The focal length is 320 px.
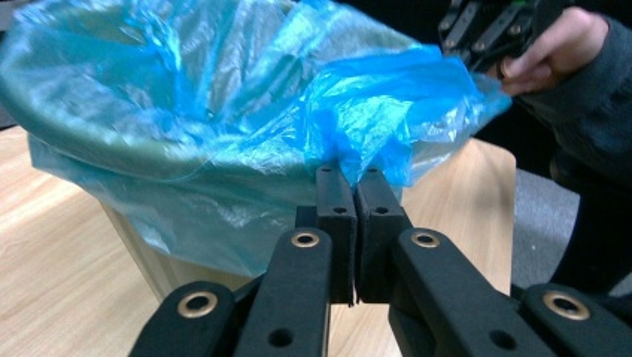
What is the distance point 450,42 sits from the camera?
225 mm

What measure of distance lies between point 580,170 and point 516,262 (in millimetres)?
873

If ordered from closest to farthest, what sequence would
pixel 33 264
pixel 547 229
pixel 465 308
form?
1. pixel 465 308
2. pixel 33 264
3. pixel 547 229

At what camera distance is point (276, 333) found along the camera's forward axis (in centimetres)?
4.9

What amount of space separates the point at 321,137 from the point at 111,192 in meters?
0.084

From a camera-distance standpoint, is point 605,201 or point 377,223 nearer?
point 377,223

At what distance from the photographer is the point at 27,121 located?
109 mm

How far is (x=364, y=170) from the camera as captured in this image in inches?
4.02

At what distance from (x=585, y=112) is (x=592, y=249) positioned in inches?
9.36

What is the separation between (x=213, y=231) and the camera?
130 millimetres

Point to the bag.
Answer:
[388,112]

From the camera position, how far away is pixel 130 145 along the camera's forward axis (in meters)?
0.105

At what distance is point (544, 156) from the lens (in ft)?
4.035

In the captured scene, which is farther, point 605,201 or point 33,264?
point 605,201

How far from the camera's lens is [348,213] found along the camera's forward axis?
0.078 m

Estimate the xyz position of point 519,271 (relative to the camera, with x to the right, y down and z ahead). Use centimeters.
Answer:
(69.1, 31.5, 109.2)

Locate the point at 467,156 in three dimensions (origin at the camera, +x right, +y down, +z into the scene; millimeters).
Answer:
(225, -33, 480)

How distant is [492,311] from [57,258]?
345 mm
